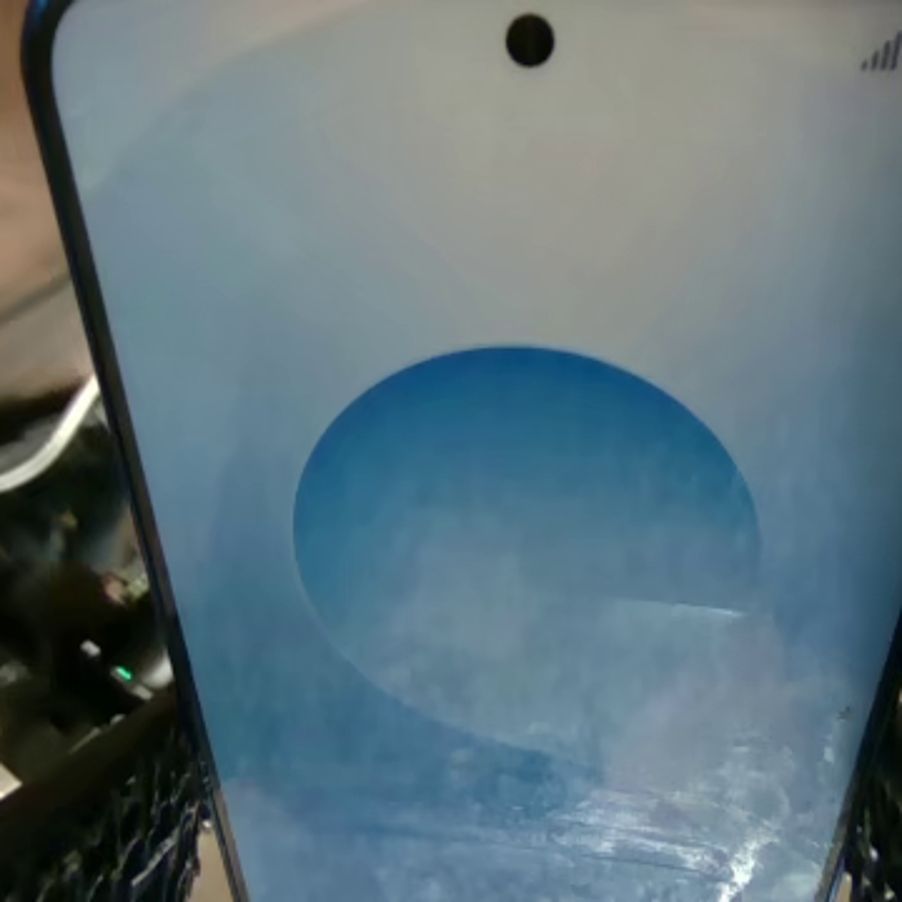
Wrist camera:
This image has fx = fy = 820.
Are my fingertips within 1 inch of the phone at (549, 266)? No.
